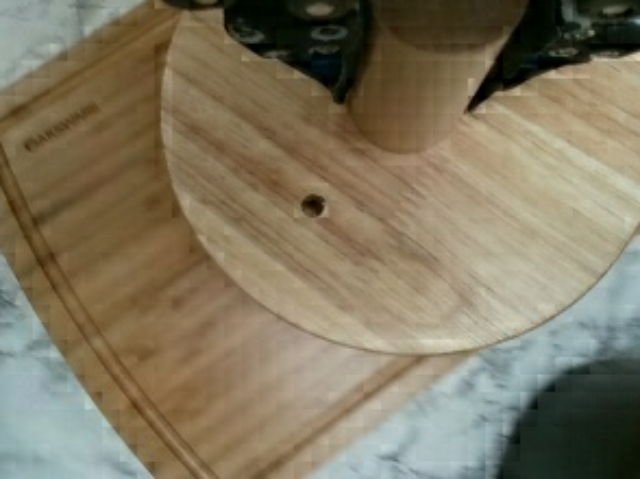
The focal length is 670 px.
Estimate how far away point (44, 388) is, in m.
0.403
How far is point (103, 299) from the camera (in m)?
0.394
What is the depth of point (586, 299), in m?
0.424
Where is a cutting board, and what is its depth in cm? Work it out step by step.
Pixel: (234, 397)
Edges: (33, 74), (339, 448)
Size in the image = sqrt((339 - 33)**2 + (448 - 74)**2) = 483 px
Real size ~ 29.1 cm
Depth = focal length * real size / size in the image = 670 * 29.1 / 483 = 40.4 cm
